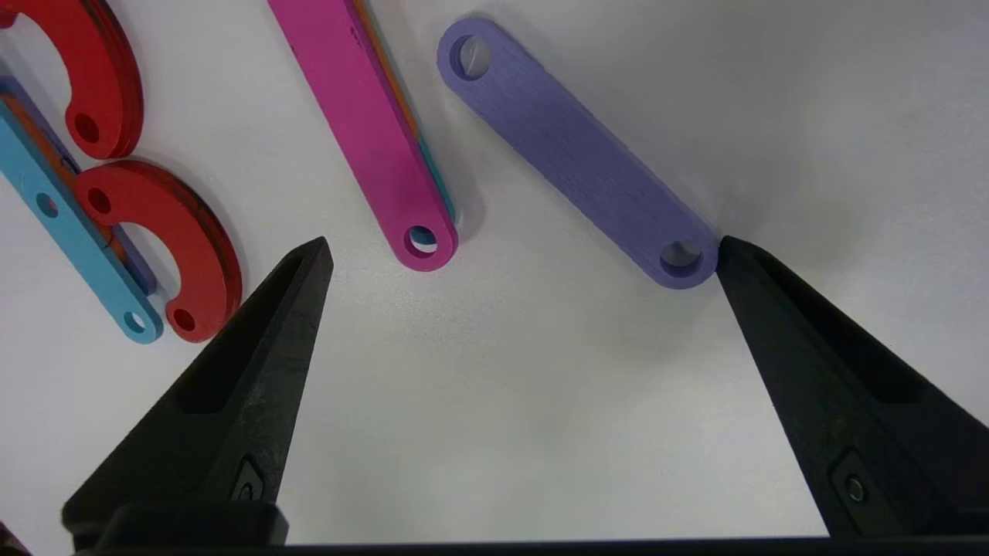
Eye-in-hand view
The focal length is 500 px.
If the purple strip at (576,155) were turned to face away from the pink strip at (362,124), which way would it face in the image, left or right?
(1) right
(2) left
(1)
If someone looked at this image through the back of the sheet, on which side of the pink strip at (362,124) would they see the purple strip at (576,155), left or right?
(1) left
(2) right
(1)
